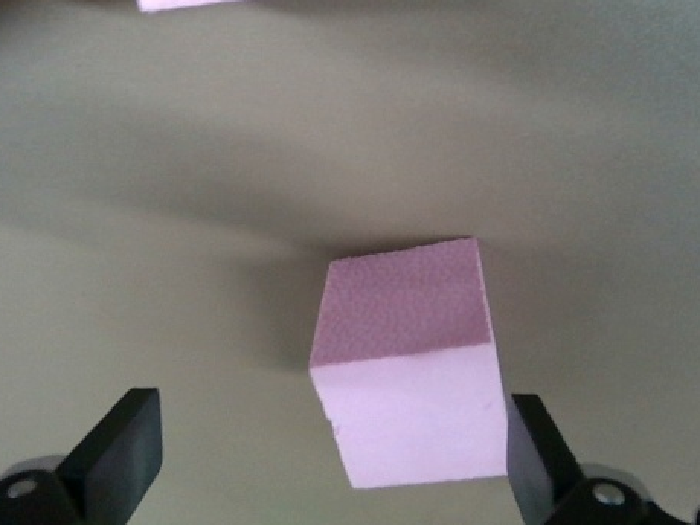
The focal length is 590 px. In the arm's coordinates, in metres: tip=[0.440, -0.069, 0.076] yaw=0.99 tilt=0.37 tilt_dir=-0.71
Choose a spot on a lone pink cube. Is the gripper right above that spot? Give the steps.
Lone pink cube: at (411, 382)
Spot straight below the gripper: (345, 347)
Gap right in the image ~ 0.021 m
Gap up in the image ~ -0.007 m
Image right, in the arm's axes = (cos(yaw), sin(yaw)) = (cos(0.99), sin(0.99)) = (0.549, 0.836)
Image up, in the arm's axes = (-sin(yaw), cos(yaw)) = (-0.836, 0.549)
Move = gap right * image right + gap up * image up = 0.021 * (0.549, 0.836) + (-0.007) * (-0.836, 0.549) = (0.017, 0.014) m
Goal = tip + move = (0.440, -0.069) + (0.017, 0.014) = (0.457, -0.055) m
Length of the move = sqrt(0.017**2 + 0.014**2) = 0.022 m
Lined up (within 0.02 m)? 0.022 >= 0.02, so no
